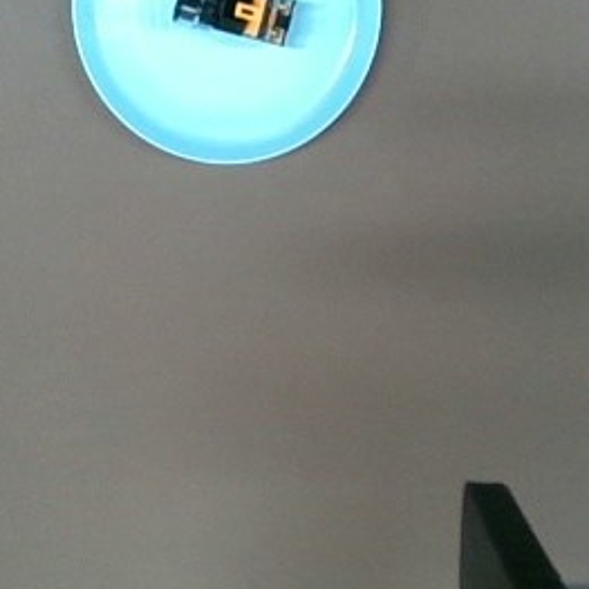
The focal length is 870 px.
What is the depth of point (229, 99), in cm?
54.4
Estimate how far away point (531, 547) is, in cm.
12.7
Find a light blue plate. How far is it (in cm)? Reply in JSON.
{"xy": [204, 92], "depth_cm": 54.4}
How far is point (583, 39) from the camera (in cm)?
53.5
